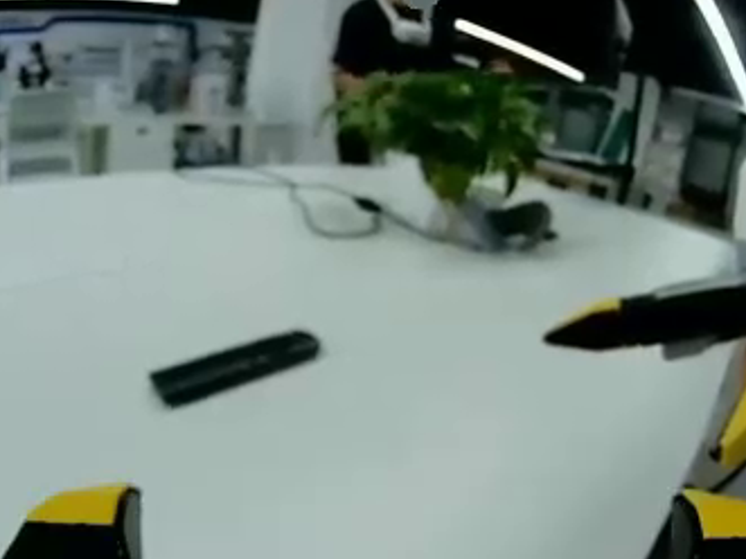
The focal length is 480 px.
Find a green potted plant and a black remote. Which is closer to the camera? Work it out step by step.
Green potted plant: at (469, 125), depth ≈ 71.3 cm
Black remote: at (194, 379), depth ≈ 32.3 cm
Depths: 32.3 < 71.3
Closer: black remote
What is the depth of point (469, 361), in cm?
43.9
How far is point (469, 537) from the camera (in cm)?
24.0
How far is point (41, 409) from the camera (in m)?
0.258
